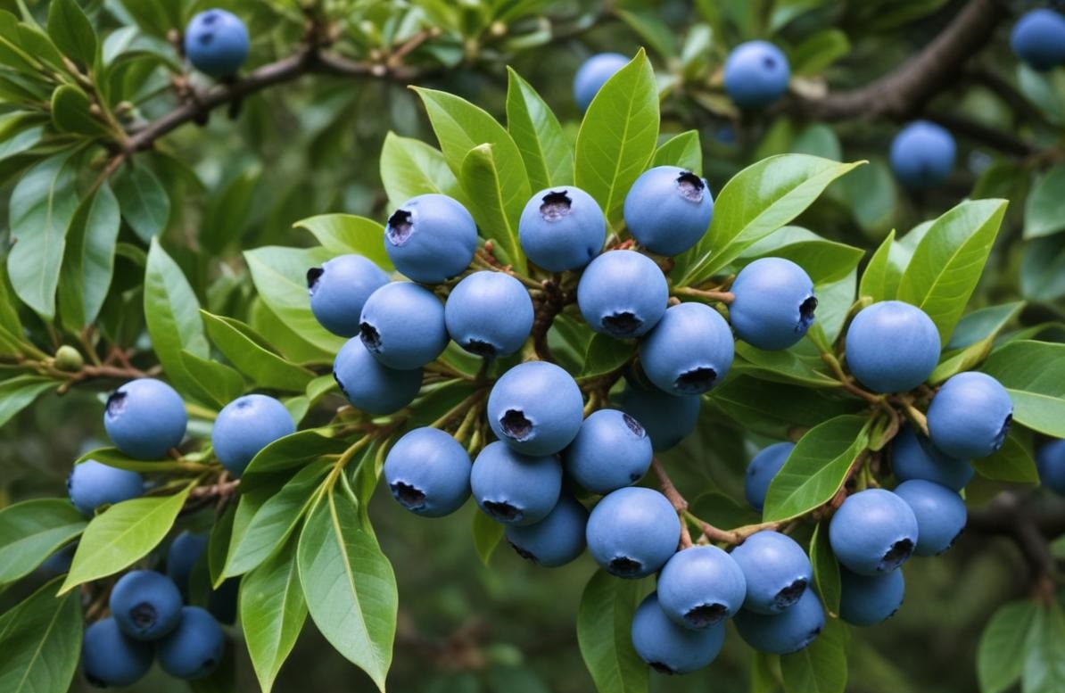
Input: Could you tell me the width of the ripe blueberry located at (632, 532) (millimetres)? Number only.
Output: 15
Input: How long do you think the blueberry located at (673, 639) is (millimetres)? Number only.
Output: 15
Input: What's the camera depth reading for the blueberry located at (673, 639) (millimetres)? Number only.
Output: 243
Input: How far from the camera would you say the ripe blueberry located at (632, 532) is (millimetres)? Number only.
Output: 232
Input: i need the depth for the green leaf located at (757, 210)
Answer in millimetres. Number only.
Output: 251
